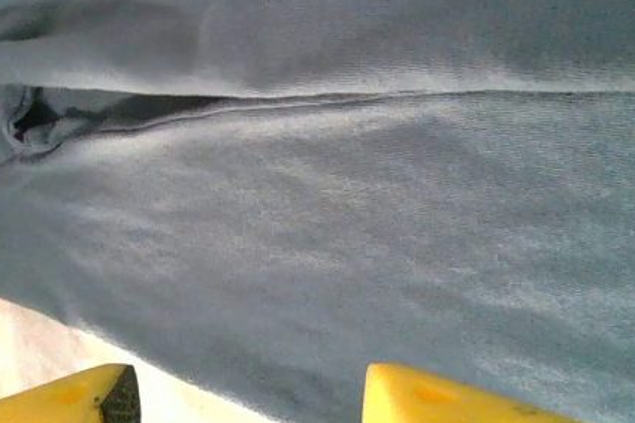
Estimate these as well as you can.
the cloth at <366, 181> lateral position vs fingertips = right by 3.5 cm
